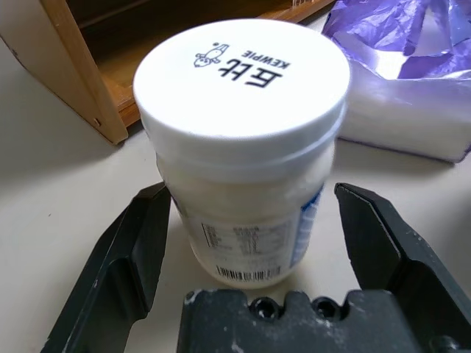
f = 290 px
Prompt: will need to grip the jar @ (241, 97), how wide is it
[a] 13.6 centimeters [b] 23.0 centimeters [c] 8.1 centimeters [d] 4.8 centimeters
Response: [d] 4.8 centimeters

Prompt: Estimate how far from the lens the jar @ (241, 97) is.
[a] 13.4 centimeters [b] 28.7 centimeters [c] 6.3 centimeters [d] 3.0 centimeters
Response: [c] 6.3 centimeters

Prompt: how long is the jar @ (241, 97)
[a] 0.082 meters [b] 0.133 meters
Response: [a] 0.082 meters

